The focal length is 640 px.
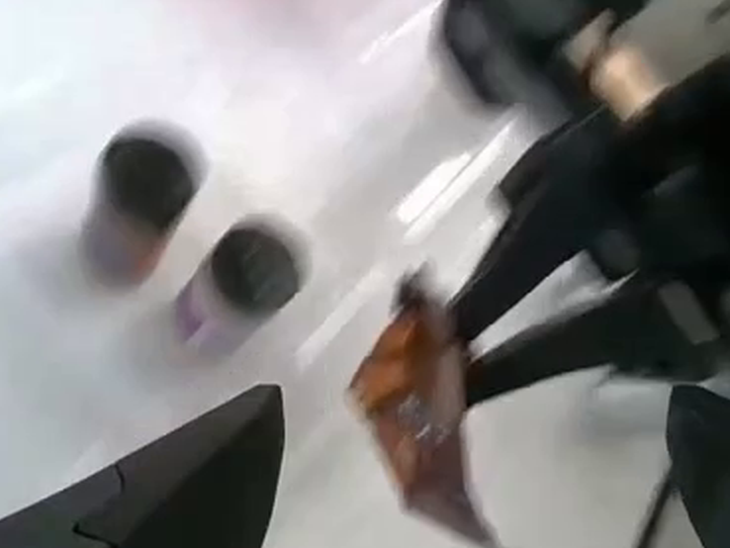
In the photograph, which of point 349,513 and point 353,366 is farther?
point 353,366

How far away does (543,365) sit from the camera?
0.171 metres

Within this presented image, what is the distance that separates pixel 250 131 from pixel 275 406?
0.402 metres

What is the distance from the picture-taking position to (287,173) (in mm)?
480

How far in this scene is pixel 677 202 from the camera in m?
0.161

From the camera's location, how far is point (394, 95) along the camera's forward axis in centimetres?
55.9

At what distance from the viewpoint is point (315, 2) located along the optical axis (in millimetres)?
553

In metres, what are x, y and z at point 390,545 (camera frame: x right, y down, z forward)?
(0.017, 0.178, 0.412)

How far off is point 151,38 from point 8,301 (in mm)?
210

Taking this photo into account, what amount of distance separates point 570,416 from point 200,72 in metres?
0.394

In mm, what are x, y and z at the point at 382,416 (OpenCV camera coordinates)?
(5, 35, 158)

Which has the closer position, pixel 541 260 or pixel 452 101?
pixel 541 260

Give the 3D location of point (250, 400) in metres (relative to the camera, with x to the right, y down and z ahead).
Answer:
(-0.017, 0.019, 0.099)

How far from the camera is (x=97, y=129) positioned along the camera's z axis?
0.426 metres

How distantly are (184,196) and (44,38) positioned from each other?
0.650 feet

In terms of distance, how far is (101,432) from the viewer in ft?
1.191

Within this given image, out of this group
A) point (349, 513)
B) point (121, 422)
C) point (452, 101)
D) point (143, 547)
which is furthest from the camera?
point (452, 101)

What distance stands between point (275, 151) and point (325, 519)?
26.0 cm

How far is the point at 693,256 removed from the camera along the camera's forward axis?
0.163 meters

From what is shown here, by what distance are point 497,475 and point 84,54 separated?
40.8cm

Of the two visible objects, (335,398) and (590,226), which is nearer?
(590,226)

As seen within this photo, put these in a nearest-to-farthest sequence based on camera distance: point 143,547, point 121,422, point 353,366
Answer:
point 143,547 → point 121,422 → point 353,366

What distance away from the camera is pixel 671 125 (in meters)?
0.158
